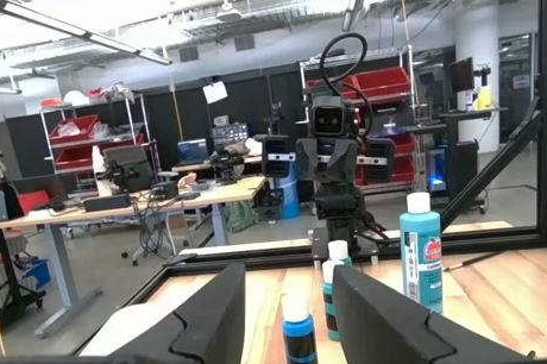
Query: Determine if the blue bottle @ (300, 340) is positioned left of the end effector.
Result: No.
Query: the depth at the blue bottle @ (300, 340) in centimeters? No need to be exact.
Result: 40 cm.
